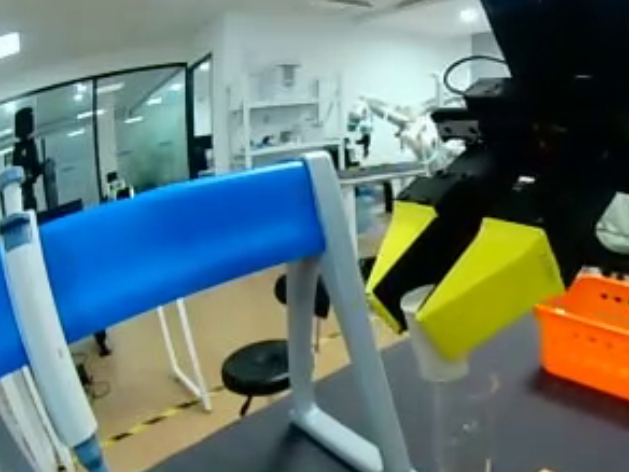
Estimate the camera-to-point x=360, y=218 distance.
About 4.56 metres

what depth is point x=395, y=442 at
About 0.34 metres

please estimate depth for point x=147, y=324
About 3.12 metres

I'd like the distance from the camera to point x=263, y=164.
About 4.79 metres

